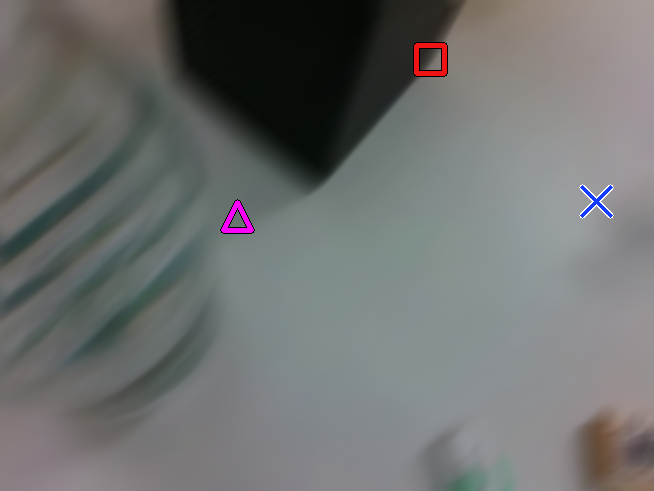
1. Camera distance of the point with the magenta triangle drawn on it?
Roughly 22.6 cm.
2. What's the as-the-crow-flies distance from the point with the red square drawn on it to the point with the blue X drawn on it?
Roughly 8.6 cm.
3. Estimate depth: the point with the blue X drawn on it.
Roughly 24.6 cm.
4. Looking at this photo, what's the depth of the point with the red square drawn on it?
Roughly 25.1 cm.
